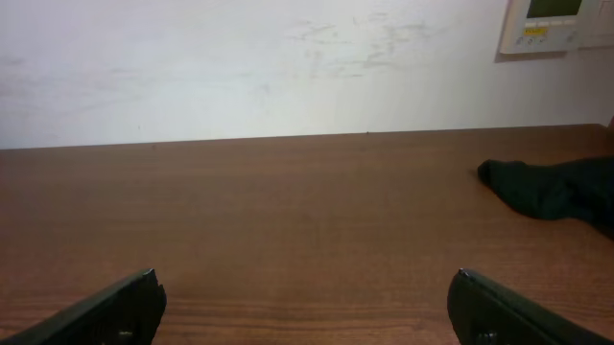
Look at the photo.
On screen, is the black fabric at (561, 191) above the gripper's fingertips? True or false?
True.
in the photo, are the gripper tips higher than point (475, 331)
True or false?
True.
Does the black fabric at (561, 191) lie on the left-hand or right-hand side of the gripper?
That's right.
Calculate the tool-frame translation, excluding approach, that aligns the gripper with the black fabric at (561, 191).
Go 31.6 centimetres to the right and 10.9 centimetres down.
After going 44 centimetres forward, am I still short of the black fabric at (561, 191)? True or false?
False
